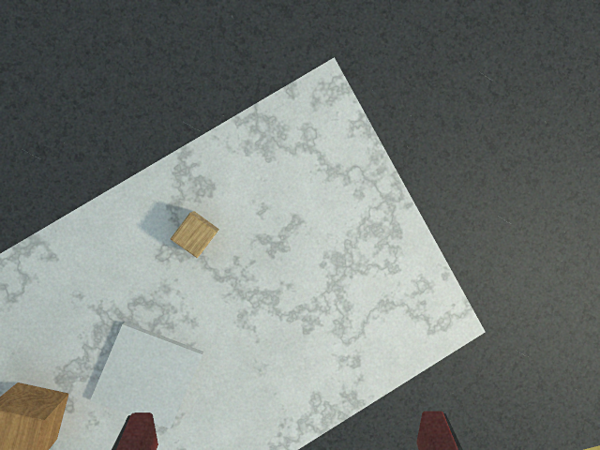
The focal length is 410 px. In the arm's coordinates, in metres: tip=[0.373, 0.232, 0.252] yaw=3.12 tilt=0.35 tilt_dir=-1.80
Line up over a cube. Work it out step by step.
Cube: pixel (30, 417)
Going straight down, the gripper lands at: (267, 258)
Gap right in the picture ~ -0.214 m
Gap up in the picture ~ -0.134 m
Picture right, in the arm's axes = (cos(yaw), sin(yaw)) = (cos(3.12), sin(3.12)) = (-1.000, 0.022)
Picture up, in the arm's axes = (-sin(yaw), cos(yaw)) = (-0.022, -1.000)
Move = gap right * picture right + gap up * picture up = -0.214 * (-1.000, 0.022) + (-0.134) * (-0.022, -1.000) = (0.217, 0.129) m
Target = tip + move = (0.373, 0.232) + (0.217, 0.129) = (0.590, 0.361) m
Distance to move = sqrt(0.217**2 + 0.129**2) = 0.252 m
Lined up to begin with (within 0.02 m)? 0.252 >= 0.02, so no
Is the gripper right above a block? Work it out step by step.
Block: pixel (194, 233)
Going straight down, the gripper lands at: (267, 258)
Gap right in the picture ~ -0.070 m
Gap up in the picture ~ 0.031 m
Picture right, in the arm's axes = (cos(yaw), sin(yaw)) = (cos(3.12), sin(3.12)) = (-1.000, 0.022)
Picture up, in the arm's axes = (-sin(yaw), cos(yaw)) = (-0.022, -1.000)
Move = gap right * picture right + gap up * picture up = -0.070 * (-1.000, 0.022) + 0.031 * (-0.022, -1.000) = (0.069, -0.033) m
Target = tip + move = (0.373, 0.232) + (0.069, -0.033) = (0.442, 0.199) m
Distance to move = sqrt(0.069**2 + (-0.033)**2) = 0.076 m
Lined up (within 0.02 m)? 0.076 >= 0.02, so no
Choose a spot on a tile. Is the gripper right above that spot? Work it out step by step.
Tile: pixel (146, 374)
Going straight down, the gripper lands at: (267, 258)
Gap right in the picture ~ -0.124 m
Gap up in the picture ~ -0.117 m
Picture right, in the arm's axes = (cos(yaw), sin(yaw)) = (cos(3.12), sin(3.12)) = (-1.000, 0.022)
Picture up, in the arm's axes = (-sin(yaw), cos(yaw)) = (-0.022, -1.000)
Move = gap right * picture right + gap up * picture up = -0.124 * (-1.000, 0.022) + (-0.117) * (-0.022, -1.000) = (0.127, 0.114) m
Target = tip + move = (0.373, 0.232) + (0.127, 0.114) = (0.500, 0.346) m
Distance to move = sqrt(0.127**2 + 0.114**2) = 0.171 m
Lined up (within 0.02 m)? 0.171 >= 0.02, so no
